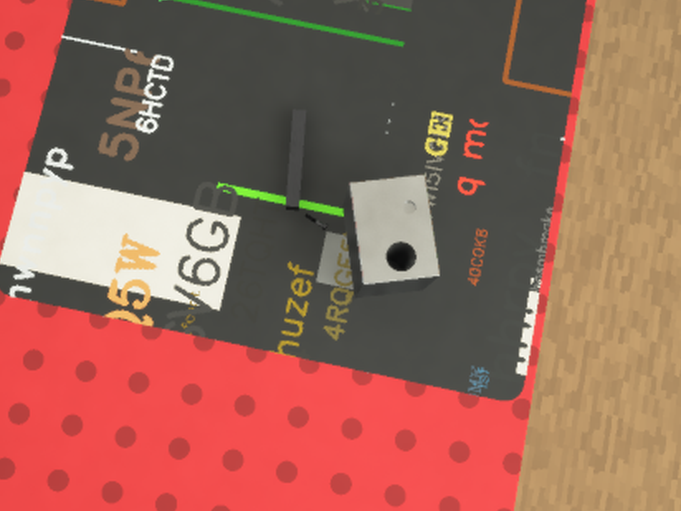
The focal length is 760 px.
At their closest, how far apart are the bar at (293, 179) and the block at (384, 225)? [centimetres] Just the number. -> 3.1
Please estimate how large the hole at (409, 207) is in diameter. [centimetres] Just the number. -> 0.9
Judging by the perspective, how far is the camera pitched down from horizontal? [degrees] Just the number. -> 78
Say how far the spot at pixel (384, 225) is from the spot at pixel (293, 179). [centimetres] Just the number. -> 8.8
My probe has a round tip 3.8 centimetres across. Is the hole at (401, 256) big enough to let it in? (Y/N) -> N.
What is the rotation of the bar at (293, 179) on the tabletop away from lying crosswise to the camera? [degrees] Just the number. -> 86
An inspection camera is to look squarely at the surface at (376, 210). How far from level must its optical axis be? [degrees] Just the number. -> 90
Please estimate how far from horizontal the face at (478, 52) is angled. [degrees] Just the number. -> 0
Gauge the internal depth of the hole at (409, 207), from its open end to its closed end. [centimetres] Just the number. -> 0.4
